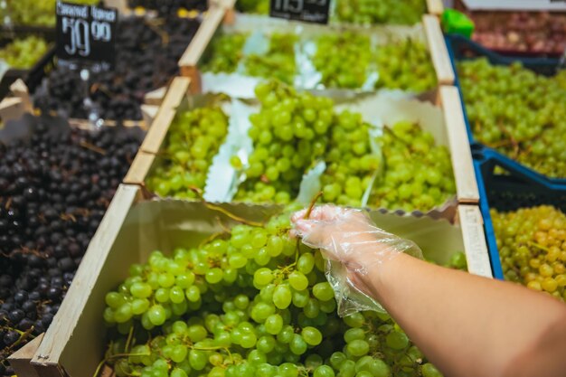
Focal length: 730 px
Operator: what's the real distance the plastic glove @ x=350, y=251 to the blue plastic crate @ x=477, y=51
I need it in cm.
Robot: 69.9 cm
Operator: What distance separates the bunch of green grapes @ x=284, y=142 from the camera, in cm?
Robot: 94.4 cm
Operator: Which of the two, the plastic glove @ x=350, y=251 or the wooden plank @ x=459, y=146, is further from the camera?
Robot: The wooden plank
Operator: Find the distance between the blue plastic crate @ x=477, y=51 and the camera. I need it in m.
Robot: 1.262 m
